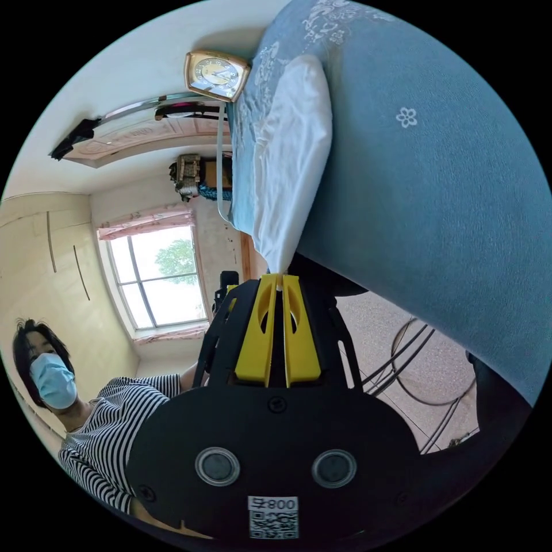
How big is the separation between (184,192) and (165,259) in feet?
5.991

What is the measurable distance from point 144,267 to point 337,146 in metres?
4.494

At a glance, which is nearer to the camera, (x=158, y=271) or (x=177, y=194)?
(x=177, y=194)

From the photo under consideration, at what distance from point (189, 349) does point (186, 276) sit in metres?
2.062

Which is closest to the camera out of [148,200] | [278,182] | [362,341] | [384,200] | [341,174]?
[384,200]

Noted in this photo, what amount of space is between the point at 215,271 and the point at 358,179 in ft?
12.641

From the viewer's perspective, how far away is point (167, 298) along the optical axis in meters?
3.684

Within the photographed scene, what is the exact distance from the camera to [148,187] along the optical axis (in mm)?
2337

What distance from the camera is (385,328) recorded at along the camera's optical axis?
2.475ft

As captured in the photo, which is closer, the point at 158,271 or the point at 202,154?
the point at 202,154

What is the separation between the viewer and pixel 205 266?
3.544 meters

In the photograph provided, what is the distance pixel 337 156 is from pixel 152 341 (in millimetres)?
5120

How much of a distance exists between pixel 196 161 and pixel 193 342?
4212mm

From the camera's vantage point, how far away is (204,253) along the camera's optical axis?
342.7cm

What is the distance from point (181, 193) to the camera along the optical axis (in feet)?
7.178

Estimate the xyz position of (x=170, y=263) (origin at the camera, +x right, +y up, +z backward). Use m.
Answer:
(-2.575, 0.414, -3.359)

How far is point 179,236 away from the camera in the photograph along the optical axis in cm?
313.9

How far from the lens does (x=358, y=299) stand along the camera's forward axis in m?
0.907

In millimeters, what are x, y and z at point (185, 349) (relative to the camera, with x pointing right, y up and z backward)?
(-2611, -1938, -3877)

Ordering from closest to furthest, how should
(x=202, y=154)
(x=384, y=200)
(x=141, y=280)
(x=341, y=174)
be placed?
(x=384, y=200), (x=341, y=174), (x=202, y=154), (x=141, y=280)

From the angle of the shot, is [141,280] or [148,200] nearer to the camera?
[148,200]

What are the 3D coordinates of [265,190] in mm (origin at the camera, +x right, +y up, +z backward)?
(-33, 244, -400)

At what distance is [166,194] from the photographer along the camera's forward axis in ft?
8.410
